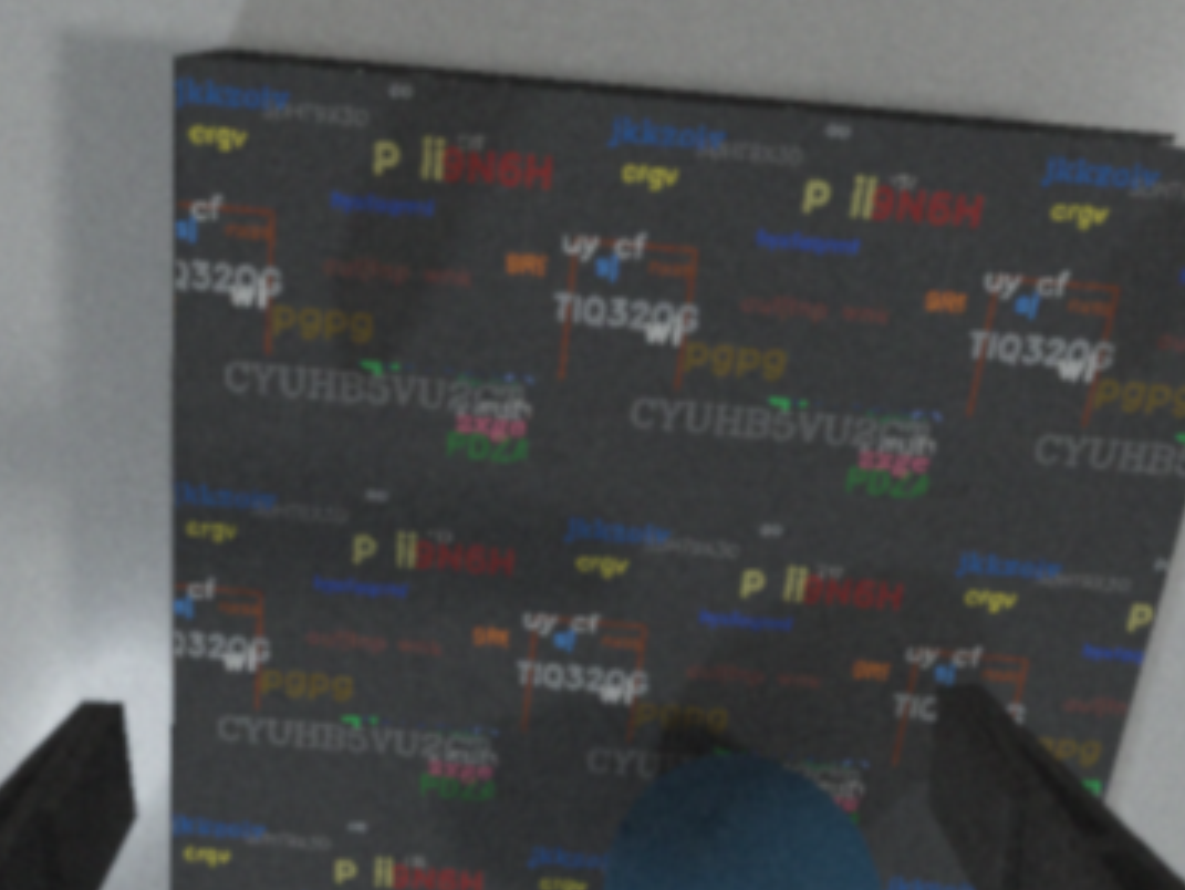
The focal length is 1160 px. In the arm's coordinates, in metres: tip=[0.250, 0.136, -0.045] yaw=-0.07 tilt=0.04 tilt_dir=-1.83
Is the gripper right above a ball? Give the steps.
Ball: pixel (741, 861)
Where the gripper would land: (529, 578)
Offset right in the picture ≈ 0.029 m
Offset up in the picture ≈ -0.027 m
Picture right, in the arm's axes = (cos(yaw), sin(yaw)) = (cos(-0.07), sin(-0.07)) = (0.998, -0.070)
Picture up, in the arm's axes = (-sin(yaw), cos(yaw)) = (0.070, 0.998)
Move = offset right · picture right + offset up · picture up = 0.029 · (0.998, -0.070) + (-0.027) · (0.070, 0.998) = (0.027, -0.029) m
Target = tip + move = (0.250, 0.136) + (0.027, -0.029) = (0.277, 0.107) m
Length of the move = √(0.027² + (-0.029)²) = 0.040 m
Lined up (within 0.02 m)? 0.040 ≥ 0.02, so no
